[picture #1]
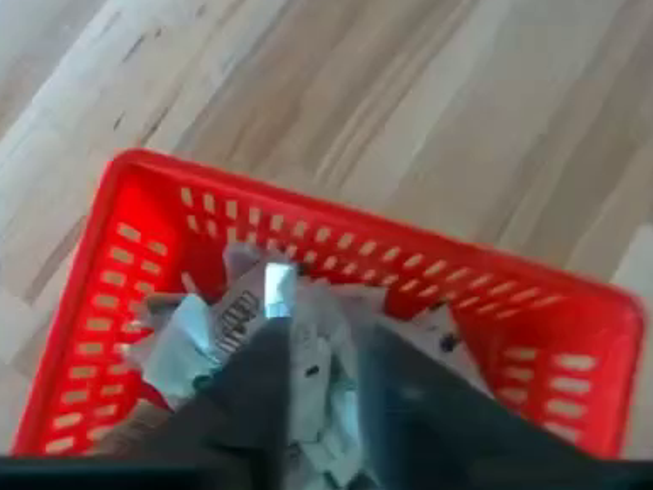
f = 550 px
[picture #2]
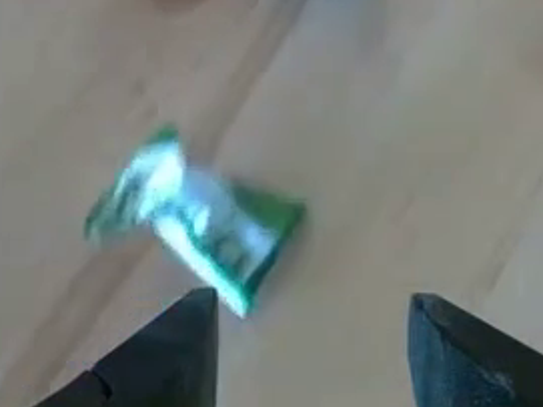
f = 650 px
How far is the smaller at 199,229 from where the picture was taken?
I'd say 15.6 cm.
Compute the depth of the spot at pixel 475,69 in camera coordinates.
18.6 cm, roughly.
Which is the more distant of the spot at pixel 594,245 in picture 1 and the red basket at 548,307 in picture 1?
Probably the spot at pixel 594,245 in picture 1.
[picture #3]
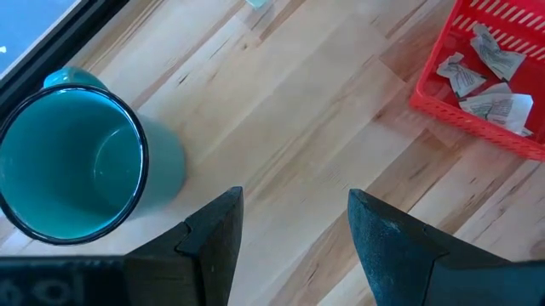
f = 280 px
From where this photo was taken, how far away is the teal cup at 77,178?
Around 24.9 cm.
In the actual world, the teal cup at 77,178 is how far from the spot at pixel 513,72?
Best guess: 42.2 cm.
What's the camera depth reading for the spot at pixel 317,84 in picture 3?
Depth: 28.2 cm.
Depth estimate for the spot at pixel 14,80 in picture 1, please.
That's 20.2 cm.
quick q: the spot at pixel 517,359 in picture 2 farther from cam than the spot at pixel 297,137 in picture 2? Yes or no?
no
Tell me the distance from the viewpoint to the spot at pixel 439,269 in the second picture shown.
That's 17.7 cm.
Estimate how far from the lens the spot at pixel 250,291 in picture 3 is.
It's about 26.9 cm away.
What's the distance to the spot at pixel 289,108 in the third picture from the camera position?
Depth: 28.1 cm.
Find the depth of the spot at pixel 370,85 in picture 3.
Somewhere near 27.9 cm.
